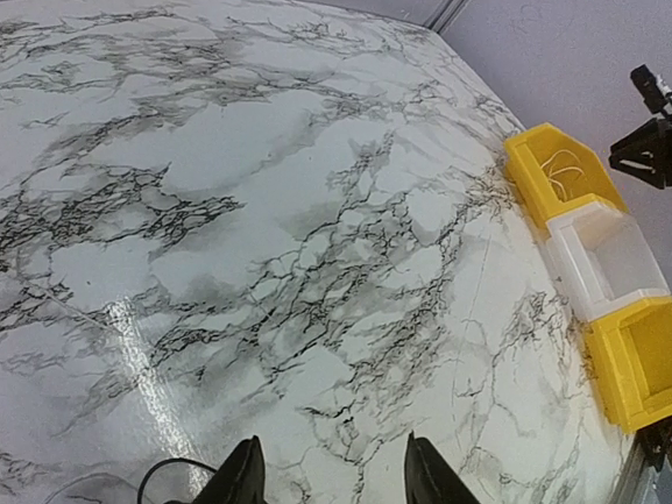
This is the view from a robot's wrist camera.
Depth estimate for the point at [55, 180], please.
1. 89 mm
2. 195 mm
2. 195 mm
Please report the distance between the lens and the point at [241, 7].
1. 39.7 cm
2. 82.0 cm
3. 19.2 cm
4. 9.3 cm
1. 39.7 cm
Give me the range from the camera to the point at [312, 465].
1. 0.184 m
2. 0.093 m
1. 0.184 m
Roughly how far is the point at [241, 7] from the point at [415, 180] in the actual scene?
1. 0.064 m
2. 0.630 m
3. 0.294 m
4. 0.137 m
3. 0.294 m
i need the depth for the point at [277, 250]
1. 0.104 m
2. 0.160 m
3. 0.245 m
3. 0.245 m
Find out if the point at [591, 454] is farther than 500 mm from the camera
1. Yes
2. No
2. No
